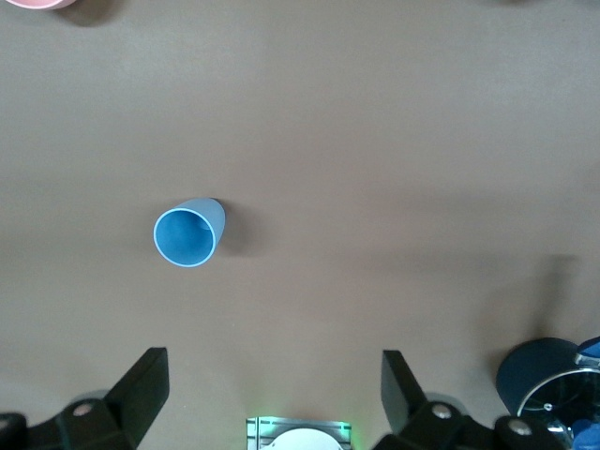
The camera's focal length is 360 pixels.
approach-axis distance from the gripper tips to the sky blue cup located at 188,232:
36.2 centimeters
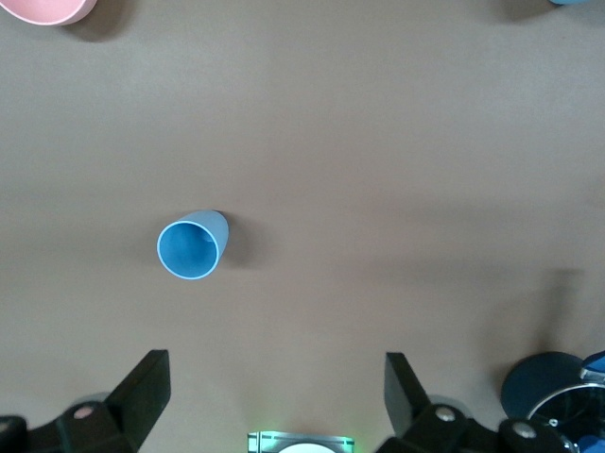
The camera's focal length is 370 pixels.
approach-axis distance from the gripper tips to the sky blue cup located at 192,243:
36.8 centimeters
